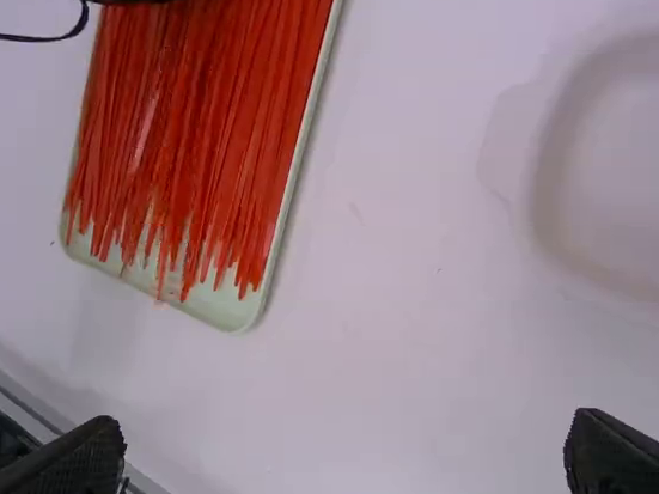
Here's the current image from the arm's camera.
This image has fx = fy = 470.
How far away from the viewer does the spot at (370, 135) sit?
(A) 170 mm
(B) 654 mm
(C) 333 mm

C

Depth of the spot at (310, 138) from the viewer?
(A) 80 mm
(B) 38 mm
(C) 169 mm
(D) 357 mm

D

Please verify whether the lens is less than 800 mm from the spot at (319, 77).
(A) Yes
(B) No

A

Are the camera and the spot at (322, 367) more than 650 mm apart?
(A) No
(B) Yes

A

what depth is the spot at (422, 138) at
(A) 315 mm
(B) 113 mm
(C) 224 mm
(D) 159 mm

A

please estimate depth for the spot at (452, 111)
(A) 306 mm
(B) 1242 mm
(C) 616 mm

A

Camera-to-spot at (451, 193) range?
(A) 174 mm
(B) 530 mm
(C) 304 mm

C

